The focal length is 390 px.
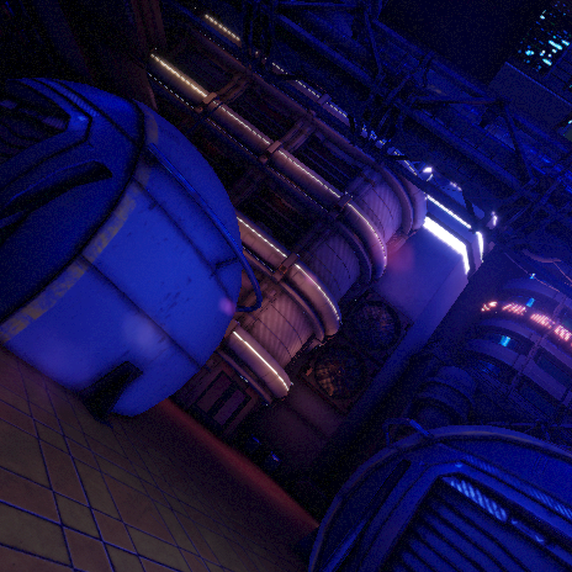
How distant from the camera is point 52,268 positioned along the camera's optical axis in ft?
19.0

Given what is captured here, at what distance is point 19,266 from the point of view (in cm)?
562

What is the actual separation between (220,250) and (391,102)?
23.9 feet

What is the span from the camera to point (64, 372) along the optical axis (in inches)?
246

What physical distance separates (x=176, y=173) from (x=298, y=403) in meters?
22.9

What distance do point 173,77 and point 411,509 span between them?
24574mm

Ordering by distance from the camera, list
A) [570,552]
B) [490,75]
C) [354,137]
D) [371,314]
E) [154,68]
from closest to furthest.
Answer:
[570,552], [354,137], [154,68], [371,314], [490,75]

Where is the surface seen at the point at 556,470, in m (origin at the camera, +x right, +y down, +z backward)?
(4.66, 3.19, -6.91)

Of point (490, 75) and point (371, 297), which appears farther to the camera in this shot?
point (490, 75)

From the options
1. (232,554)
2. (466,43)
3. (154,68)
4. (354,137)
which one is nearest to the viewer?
(232,554)

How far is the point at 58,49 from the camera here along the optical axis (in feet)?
69.5

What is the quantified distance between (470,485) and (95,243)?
7.48 m

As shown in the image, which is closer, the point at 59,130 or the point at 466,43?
the point at 59,130

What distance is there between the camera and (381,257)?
905 inches

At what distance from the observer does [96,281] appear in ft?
19.7

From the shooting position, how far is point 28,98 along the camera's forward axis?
7.28 metres

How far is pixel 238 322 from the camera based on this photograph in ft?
62.5

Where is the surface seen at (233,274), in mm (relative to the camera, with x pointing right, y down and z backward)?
(-1153, -247, -8560)

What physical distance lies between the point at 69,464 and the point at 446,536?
20.2 feet

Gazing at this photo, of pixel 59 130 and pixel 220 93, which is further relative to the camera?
pixel 220 93

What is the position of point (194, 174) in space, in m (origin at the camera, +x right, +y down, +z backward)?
(-1.80, -2.16, -7.66)

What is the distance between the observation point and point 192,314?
7393 mm

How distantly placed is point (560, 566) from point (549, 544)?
1.04 ft
